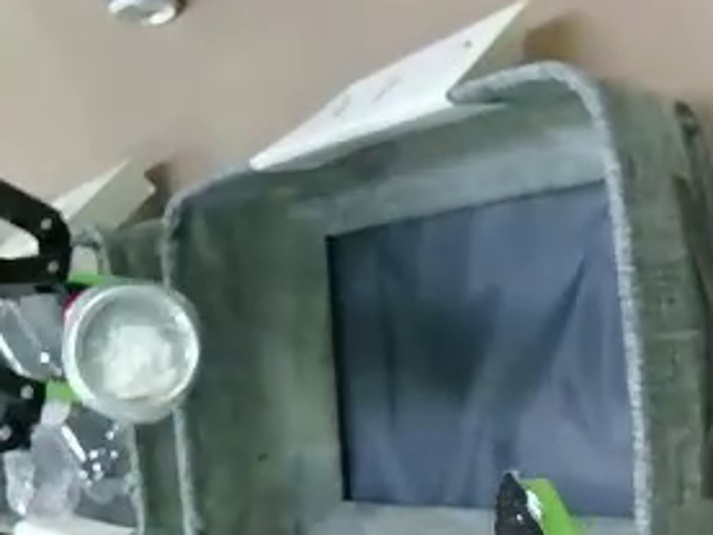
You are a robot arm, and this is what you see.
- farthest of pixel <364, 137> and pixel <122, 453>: pixel <122, 453>
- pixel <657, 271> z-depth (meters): 0.340
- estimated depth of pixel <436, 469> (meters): 0.513
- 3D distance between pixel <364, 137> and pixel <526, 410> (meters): 0.163
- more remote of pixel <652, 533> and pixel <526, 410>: pixel <526, 410>
